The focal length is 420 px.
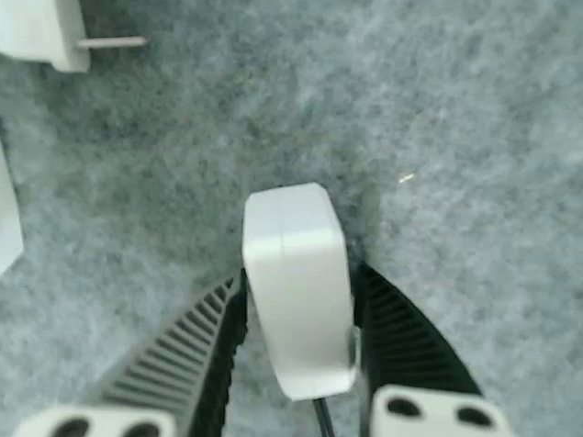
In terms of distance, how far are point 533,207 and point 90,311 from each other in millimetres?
133

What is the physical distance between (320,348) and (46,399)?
10.7cm

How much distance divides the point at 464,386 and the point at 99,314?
10.5cm

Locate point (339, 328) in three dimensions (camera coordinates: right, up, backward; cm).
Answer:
(1.2, -2.6, -10.1)

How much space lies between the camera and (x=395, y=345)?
3.47 inches

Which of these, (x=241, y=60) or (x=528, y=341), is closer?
(x=241, y=60)

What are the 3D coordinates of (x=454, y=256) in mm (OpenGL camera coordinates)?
(48, -11, -123)

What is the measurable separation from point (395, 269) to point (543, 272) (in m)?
0.044

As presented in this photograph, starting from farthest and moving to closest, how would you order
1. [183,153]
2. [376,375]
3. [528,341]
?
[528,341]
[183,153]
[376,375]

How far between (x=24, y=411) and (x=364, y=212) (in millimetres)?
140

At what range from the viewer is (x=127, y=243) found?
11.8 cm

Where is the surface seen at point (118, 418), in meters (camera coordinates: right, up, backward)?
(-0.029, -0.034, -0.071)

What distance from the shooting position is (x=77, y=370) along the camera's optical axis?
0.141 m

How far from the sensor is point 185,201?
0.112m

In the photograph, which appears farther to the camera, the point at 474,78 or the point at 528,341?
the point at 528,341

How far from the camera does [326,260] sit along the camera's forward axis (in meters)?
0.091

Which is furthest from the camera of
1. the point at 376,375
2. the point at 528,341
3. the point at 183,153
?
the point at 528,341

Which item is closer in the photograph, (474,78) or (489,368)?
(474,78)

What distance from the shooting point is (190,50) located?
3.71 inches

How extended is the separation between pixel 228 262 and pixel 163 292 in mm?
23

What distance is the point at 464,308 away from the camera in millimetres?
132

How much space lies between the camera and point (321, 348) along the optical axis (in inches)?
4.11

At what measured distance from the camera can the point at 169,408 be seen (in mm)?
77
